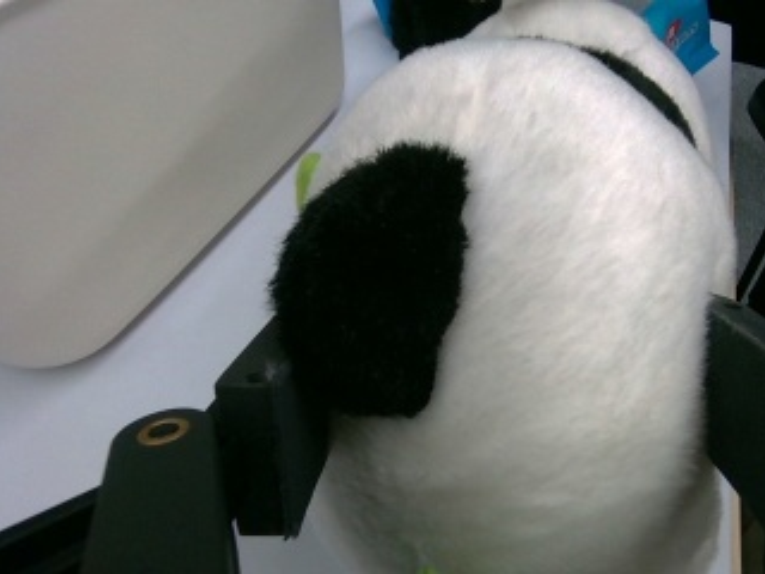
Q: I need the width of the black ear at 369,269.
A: 1 inch.
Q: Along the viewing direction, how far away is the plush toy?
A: 3 inches.
